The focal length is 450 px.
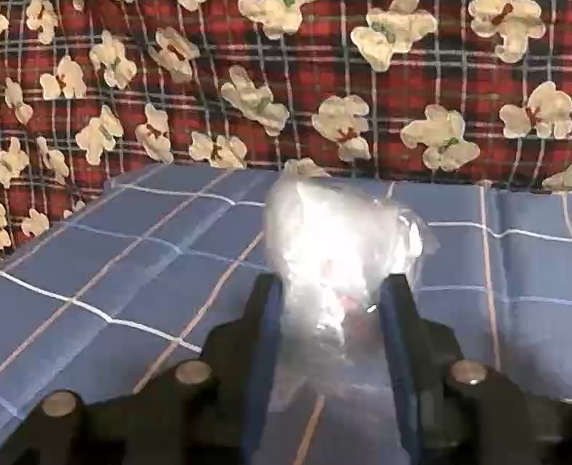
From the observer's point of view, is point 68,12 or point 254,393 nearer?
point 254,393

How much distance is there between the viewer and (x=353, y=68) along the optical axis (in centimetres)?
38.6

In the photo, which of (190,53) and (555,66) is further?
(190,53)

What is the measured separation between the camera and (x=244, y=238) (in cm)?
36.3

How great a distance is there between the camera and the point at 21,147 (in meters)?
0.59

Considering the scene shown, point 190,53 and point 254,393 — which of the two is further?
point 190,53

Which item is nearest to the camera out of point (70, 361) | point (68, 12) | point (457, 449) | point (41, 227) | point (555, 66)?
point (457, 449)

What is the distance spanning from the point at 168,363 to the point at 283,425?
0.08 metres

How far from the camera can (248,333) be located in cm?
9.7

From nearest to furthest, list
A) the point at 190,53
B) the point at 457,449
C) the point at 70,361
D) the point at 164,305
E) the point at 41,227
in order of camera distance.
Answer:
the point at 457,449, the point at 70,361, the point at 164,305, the point at 190,53, the point at 41,227

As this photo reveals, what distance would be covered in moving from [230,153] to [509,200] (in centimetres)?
30.9

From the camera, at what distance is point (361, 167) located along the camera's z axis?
45.2 centimetres

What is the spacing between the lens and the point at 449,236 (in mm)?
346

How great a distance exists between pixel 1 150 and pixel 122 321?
509 mm

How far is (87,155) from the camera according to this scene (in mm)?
568

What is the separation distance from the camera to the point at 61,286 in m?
0.30

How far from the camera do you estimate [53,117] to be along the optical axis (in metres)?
0.55

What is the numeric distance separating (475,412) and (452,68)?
0.36 m

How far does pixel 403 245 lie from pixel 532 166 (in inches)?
13.40

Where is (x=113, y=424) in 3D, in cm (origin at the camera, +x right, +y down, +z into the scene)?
(-3.3, 3.7, 7.6)

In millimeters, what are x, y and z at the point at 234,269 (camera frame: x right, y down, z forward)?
(-37, 27, 322)

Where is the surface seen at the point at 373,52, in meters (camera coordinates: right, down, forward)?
(0.078, -0.161, 0.372)

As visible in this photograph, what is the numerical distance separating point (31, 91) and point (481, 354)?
625 mm
